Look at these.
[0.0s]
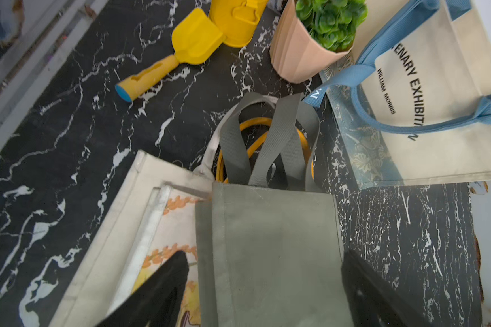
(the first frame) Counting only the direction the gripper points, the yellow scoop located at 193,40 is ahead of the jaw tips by 31.2 cm.
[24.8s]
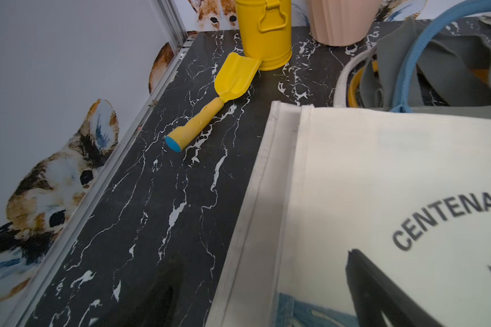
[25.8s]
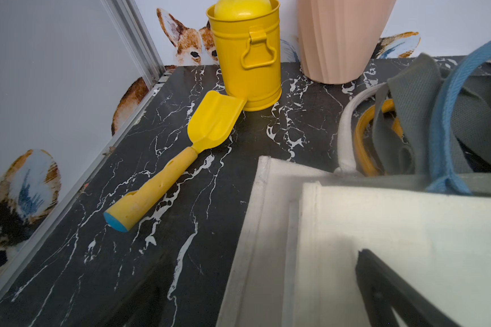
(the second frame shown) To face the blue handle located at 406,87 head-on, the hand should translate 13.2 cm to the right and 5.9 cm up.
